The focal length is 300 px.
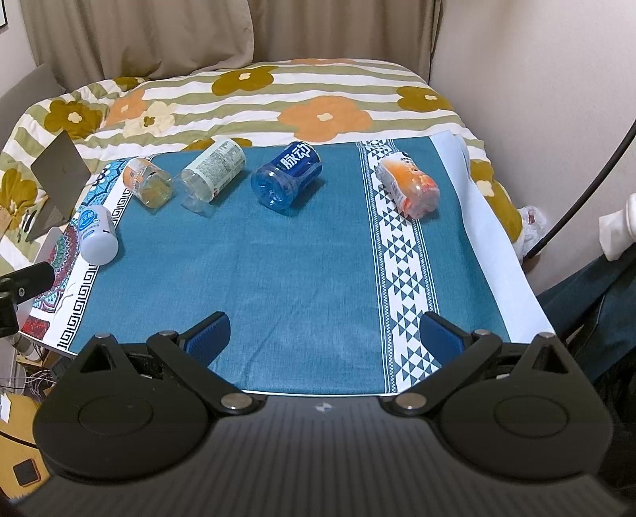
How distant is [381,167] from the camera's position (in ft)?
1.264

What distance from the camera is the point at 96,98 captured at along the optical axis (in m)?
1.030

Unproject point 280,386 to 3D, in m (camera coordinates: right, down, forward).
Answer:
(-0.040, 0.134, 0.263)

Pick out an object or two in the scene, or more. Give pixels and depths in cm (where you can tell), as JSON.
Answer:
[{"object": "blue cup", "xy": [286, 179], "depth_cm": 36.0}, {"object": "orange-white cup", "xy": [410, 186], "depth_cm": 35.2}, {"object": "white-blue cup", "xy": [97, 236], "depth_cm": 30.6}, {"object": "orange-labelled clear cup", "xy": [148, 181]}, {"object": "green-white labelled clear cup", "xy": [212, 174]}]

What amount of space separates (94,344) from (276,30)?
1.469 metres

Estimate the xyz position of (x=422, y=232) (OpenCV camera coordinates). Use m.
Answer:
(0.130, -0.022, 0.370)

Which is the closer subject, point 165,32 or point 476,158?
point 476,158

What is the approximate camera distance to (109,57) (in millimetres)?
1022

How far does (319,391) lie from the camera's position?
10.27 inches

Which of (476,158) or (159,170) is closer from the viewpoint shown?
(159,170)

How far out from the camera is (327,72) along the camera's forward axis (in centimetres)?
102.1

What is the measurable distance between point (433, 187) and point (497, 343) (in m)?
0.304

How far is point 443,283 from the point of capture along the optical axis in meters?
0.324

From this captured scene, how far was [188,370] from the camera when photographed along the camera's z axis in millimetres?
67

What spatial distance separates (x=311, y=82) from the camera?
3.188 feet

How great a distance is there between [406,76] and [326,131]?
0.560 meters

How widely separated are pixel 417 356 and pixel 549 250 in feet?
2.253

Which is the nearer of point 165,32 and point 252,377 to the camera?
point 252,377
